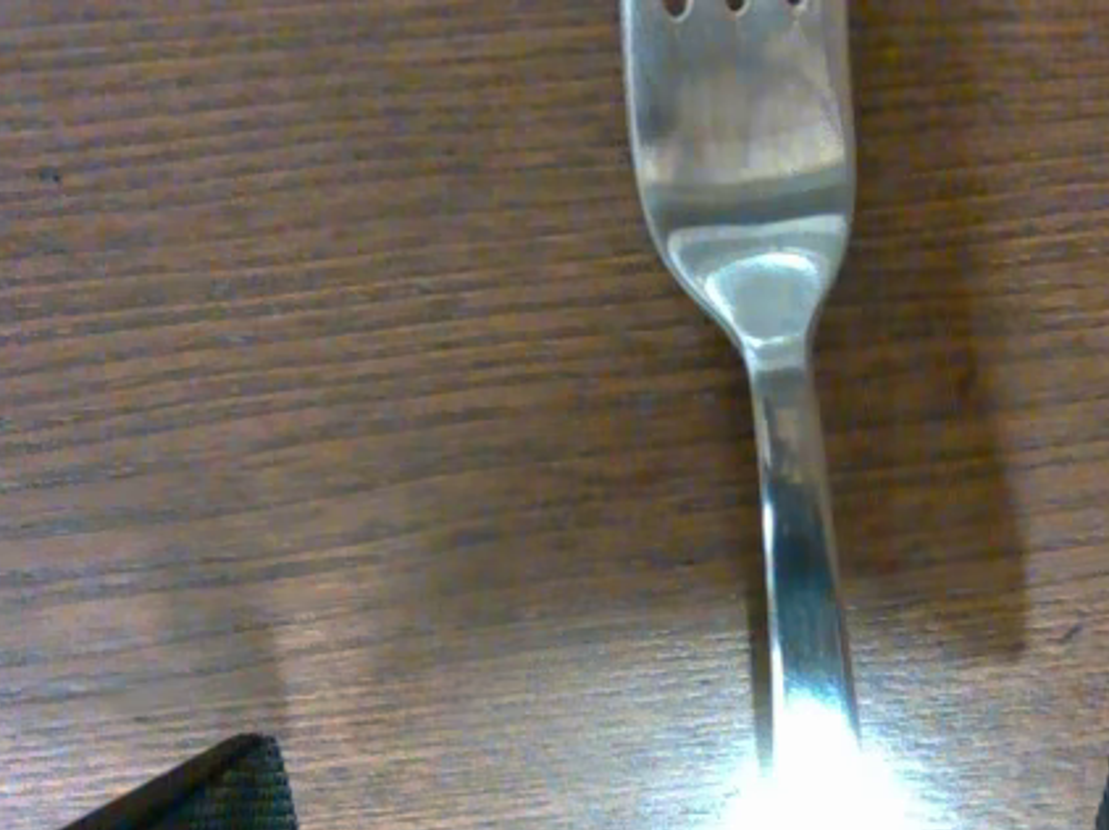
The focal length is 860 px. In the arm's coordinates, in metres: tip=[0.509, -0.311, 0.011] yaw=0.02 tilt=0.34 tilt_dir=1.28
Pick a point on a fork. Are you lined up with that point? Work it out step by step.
Fork: at (737, 77)
Where the gripper would land: (672, 726)
Gap right in the image ≈ 0.007 m
Gap up in the image ≈ 0.079 m
Image right, in the arm's axes = (cos(yaw), sin(yaw)) = (cos(0.02), sin(0.02)) = (1.000, 0.020)
Image up, in the arm's axes = (-sin(yaw), cos(yaw)) = (-0.020, 1.000)
Move = gap right × image right + gap up × image up = 0.007 × (1.000, 0.020) + 0.079 × (-0.020, 1.000) = (0.005, 0.079) m
Target = tip + move = (0.509, -0.311) + (0.005, 0.079) = (0.514, -0.232) m
Length of the move = √(0.005² + 0.079²) = 0.079 m
Lined up (within 0.02 m)? 0.079 ≥ 0.02, so no
